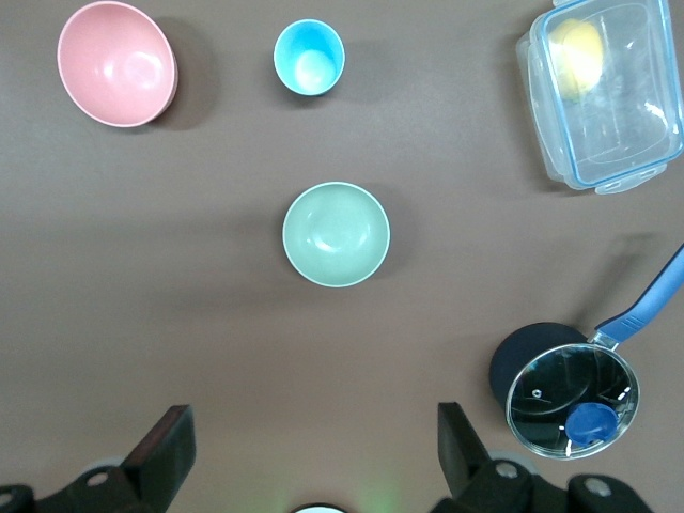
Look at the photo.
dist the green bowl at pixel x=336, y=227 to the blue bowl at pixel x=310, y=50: 222 mm.
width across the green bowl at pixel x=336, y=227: 137 mm.
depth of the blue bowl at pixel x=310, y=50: 505 mm.
